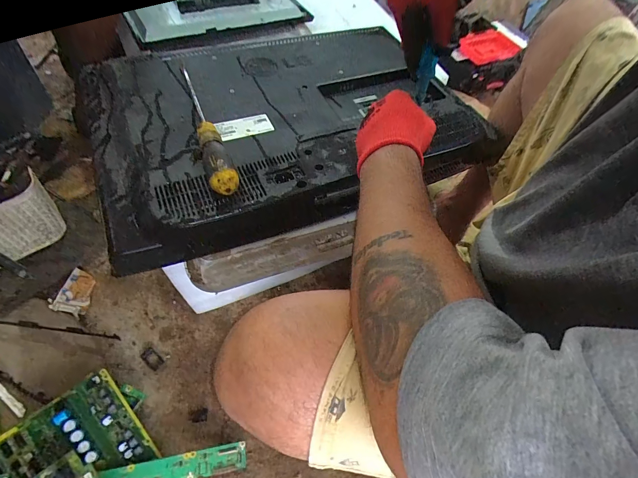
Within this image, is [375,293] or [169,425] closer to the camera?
[375,293]

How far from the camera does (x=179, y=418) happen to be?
0.610 metres

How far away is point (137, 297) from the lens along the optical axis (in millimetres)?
711

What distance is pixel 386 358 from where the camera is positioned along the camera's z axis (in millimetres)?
185

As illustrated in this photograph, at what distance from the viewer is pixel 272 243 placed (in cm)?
45.8

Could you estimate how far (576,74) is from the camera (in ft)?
1.491

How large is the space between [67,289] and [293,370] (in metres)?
0.699

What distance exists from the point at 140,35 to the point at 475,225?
77.2cm

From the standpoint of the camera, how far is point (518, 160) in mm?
526

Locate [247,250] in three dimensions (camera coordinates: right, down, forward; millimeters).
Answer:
(-100, 16, 450)

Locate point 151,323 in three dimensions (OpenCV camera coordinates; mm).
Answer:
(-359, 181, 689)

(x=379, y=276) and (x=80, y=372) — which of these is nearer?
(x=379, y=276)

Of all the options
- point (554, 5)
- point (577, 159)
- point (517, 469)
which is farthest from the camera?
point (554, 5)

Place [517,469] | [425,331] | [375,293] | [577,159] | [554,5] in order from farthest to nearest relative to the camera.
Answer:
[554,5], [577,159], [375,293], [425,331], [517,469]

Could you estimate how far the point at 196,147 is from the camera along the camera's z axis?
42.4cm

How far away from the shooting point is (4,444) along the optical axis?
1.586ft

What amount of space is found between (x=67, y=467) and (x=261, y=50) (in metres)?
0.721

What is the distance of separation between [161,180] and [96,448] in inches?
18.16

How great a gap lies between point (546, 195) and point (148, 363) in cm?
71.6

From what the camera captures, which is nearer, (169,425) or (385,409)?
(385,409)

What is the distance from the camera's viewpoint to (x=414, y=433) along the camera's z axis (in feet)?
0.515

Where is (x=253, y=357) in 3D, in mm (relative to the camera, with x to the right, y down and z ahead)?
(-45, 82, 222)

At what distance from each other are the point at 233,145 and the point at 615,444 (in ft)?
1.448
